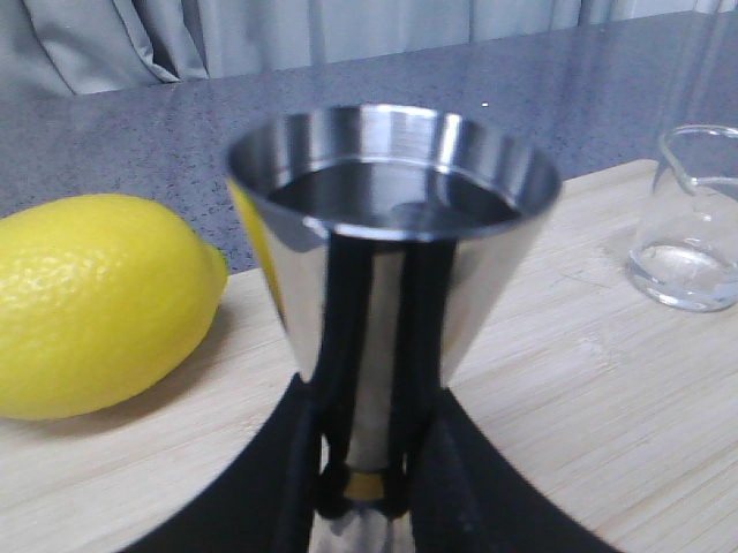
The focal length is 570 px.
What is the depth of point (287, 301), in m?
0.07
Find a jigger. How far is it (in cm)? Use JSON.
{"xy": [392, 255], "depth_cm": 5.9}
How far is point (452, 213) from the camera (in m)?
0.10
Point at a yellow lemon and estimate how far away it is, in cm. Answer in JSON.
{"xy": [98, 300], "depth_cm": 15.5}
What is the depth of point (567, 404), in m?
0.19
